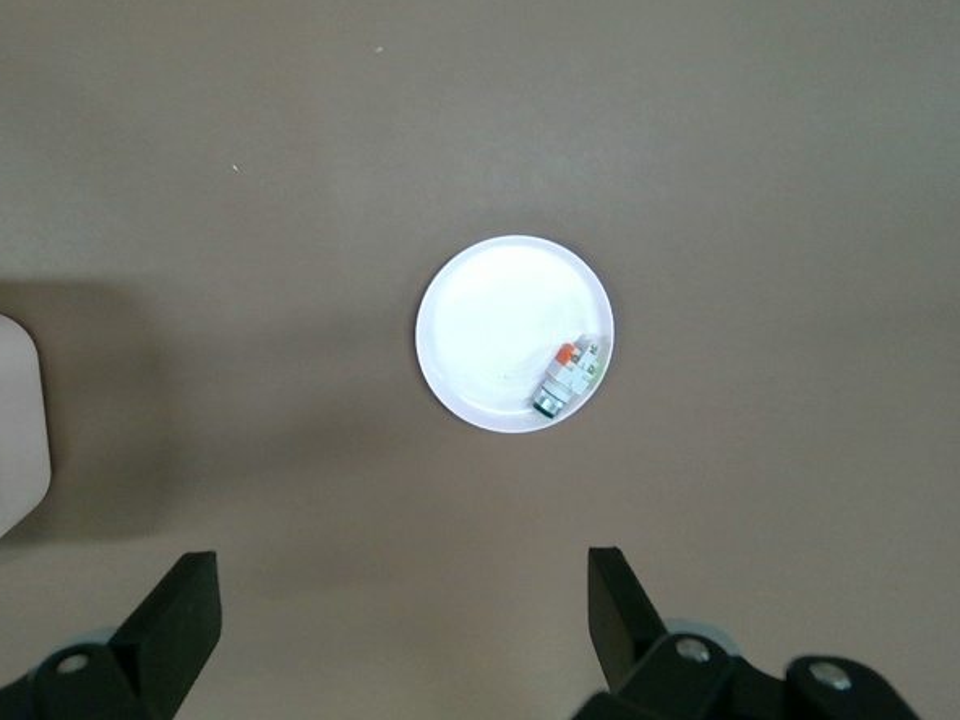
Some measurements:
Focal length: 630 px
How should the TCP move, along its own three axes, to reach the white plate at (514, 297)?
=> 0.081 m right, 0.043 m up, 0.436 m forward
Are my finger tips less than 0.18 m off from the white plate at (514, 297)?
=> no
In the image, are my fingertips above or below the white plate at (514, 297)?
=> below
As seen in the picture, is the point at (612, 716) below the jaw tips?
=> yes
